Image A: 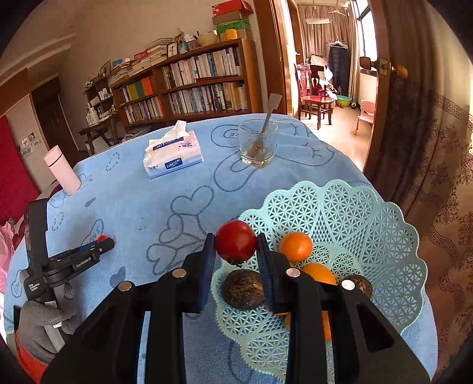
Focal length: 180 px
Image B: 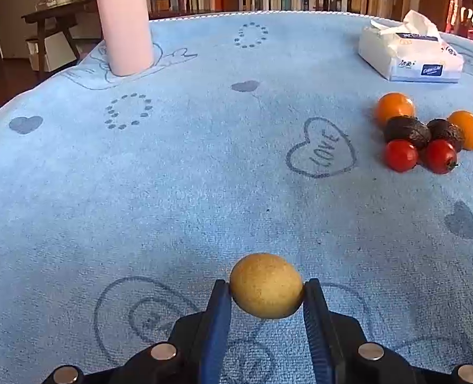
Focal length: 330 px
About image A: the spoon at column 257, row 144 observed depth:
31.1 centimeters
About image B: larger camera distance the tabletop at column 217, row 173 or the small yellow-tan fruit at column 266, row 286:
The tabletop
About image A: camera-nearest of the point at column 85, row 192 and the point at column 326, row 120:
The point at column 85, row 192
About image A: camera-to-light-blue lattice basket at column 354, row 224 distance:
18.3 centimeters
